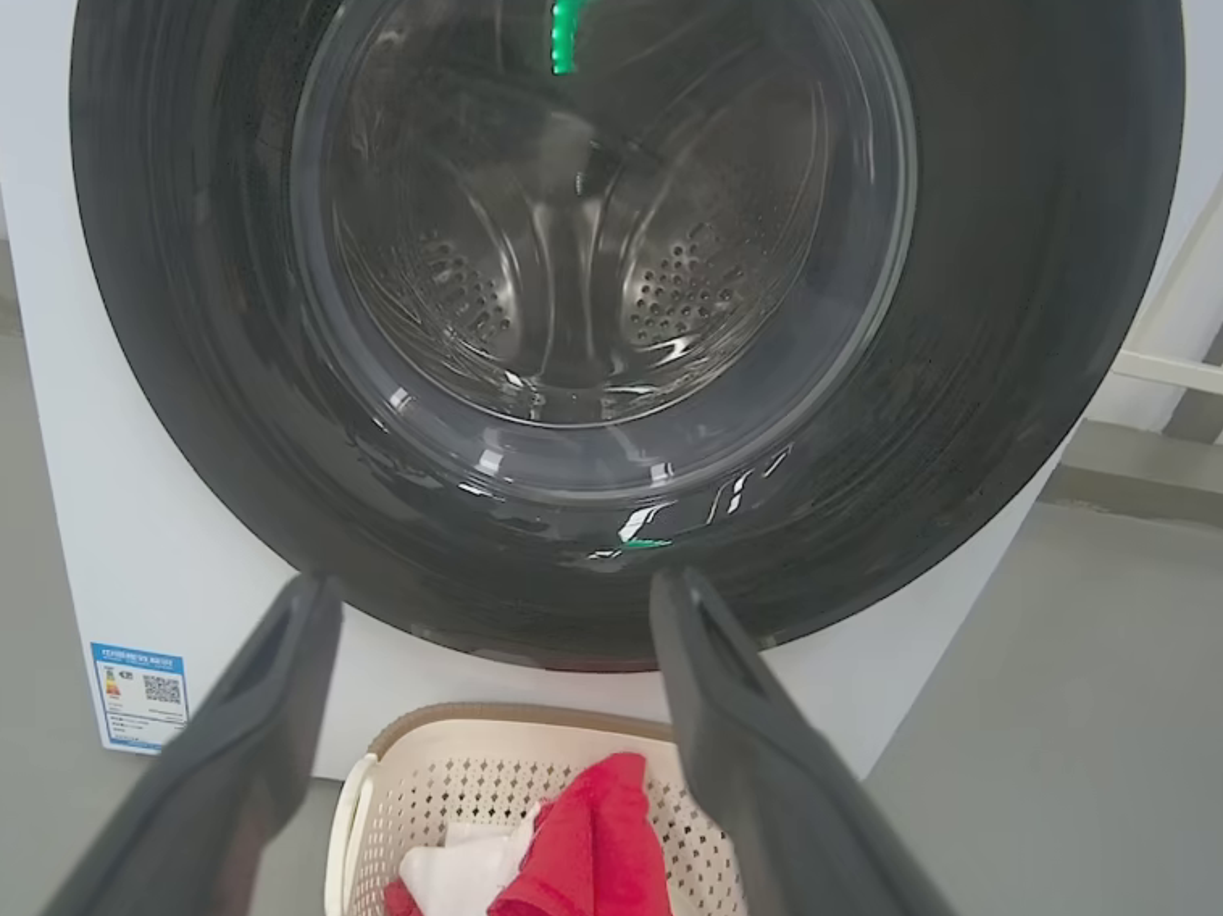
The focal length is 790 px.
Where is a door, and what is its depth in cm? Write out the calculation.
Location: (1010, 224)
Endpoints: (99, 286), (1144, 286)
Span in the image = 1144 − 99 = 1045 px
True span ≈ 51.4 cm
Distance = focal length × true span / span in the image = 790 × 51.4 / 1045 = 38.9 cm
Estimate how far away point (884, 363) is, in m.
0.41
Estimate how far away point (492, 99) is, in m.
0.41
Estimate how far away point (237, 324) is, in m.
0.43
